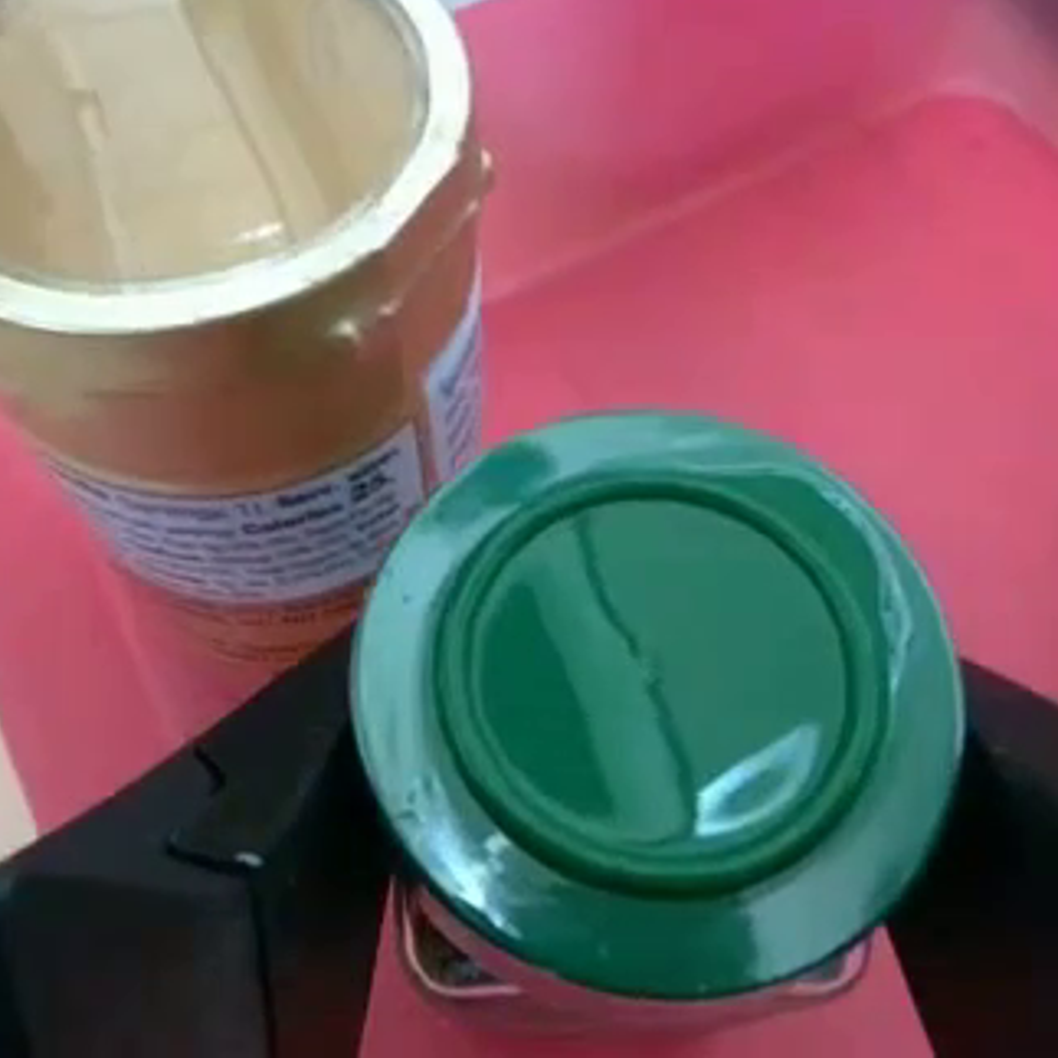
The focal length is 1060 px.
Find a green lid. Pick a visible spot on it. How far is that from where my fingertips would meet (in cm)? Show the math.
Where the fingertips would meet: pixel (615, 652), depth ~ 10.9 cm
Green lid: pixel (656, 669), depth ~ 7.1 cm
Ahead = object depth - fingertip depth = 7.1 - 10.9 = -3.8 cm
Right of the fingertips ~ -0.1 cm
Down from the fingertips ~ -0.5 cm
Straight-line distance = sqrt(ahead**2 + right**2 + down**2) = sqrt((-3.8)**2 + (-0.1)**2 + (-0.5)**2) = 3.8 cm
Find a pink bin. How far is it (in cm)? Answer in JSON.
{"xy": [971, 145], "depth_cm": 22.6}
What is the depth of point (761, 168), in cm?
22.4
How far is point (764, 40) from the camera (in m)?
0.23
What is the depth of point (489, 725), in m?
0.07
